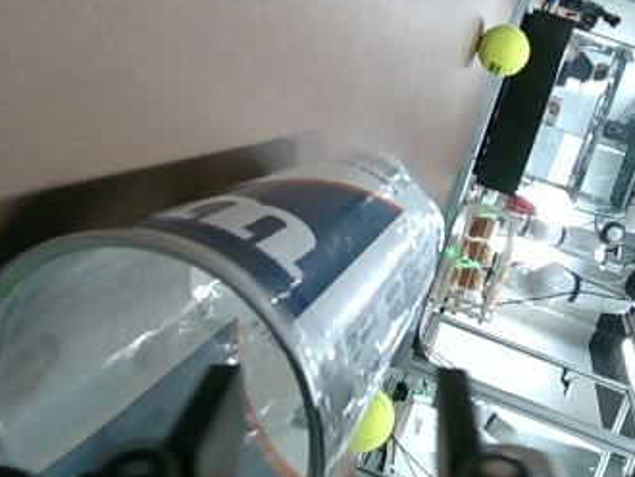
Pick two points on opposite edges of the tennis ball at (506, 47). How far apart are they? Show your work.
Physical span ≈ 6.3 cm
Opposite edges: (487, 67), (522, 32)
Apparent span = √((522 - 487)² + (67 - 32)²) = 49 px
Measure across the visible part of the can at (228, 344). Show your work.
Physical span ≈ 7.3 cm
Opposite edges: (50, 242), (359, 420)
Apparent span = √((359 - 50)² + (420 - 242)²) = 357 px
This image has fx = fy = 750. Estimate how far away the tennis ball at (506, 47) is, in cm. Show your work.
Depth = focal length · physical span / apparent span = 750 · 6.3 / 49 = 96.4 cm
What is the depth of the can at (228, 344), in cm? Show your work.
Depth = focal length · physical span / apparent span = 750 · 7.3 / 357 = 15.3 cm
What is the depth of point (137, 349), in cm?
20.0
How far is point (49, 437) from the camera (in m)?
0.168
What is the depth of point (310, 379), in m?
0.137
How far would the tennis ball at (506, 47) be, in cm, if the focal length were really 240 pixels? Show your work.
Depth = focal length · physical span / apparent span = 240 · 6.3 / 49 = 30.9 cm
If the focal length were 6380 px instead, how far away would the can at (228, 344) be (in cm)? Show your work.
Depth = focal length · physical span / apparent span = 6380 · 7.3 / 357 = 130.5 cm
